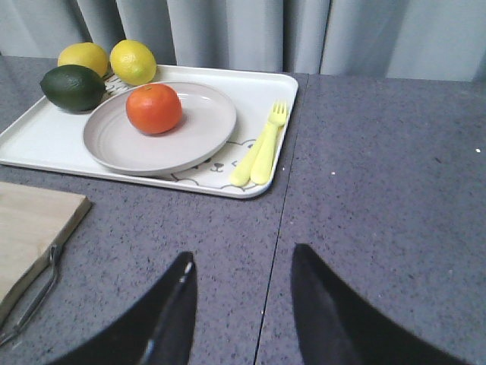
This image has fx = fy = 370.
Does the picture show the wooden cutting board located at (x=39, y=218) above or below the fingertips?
above
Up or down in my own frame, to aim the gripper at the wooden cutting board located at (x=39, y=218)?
down
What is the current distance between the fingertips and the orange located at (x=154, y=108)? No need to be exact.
approximately 380 mm
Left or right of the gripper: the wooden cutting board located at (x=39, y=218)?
left
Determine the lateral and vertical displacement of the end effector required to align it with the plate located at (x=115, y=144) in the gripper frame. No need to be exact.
left: 170 mm, down: 65 mm
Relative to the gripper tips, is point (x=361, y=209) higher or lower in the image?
higher
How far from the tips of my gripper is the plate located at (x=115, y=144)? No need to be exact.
approximately 417 mm
